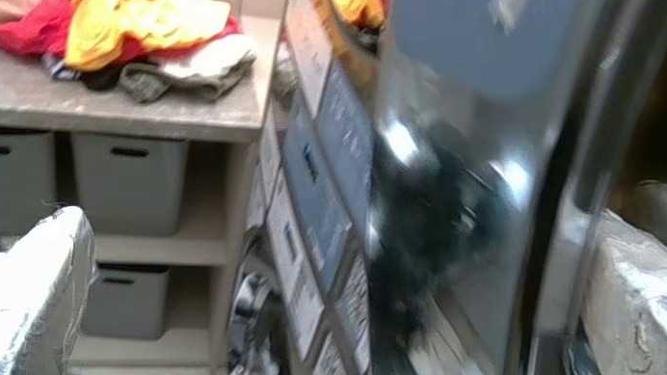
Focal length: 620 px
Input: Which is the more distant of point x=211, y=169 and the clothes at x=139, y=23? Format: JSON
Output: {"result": "point x=211, y=169"}
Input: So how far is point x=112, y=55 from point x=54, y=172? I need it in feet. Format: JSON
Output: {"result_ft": 1.1}
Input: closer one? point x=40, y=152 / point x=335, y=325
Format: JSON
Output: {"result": "point x=335, y=325"}
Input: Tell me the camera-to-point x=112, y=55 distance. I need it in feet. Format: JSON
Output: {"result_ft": 3.9}
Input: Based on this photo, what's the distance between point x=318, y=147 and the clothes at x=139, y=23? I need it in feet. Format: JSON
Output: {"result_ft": 2.1}
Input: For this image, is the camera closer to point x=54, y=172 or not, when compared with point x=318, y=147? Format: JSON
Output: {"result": false}
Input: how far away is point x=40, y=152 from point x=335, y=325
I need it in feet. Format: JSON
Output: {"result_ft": 3.0}
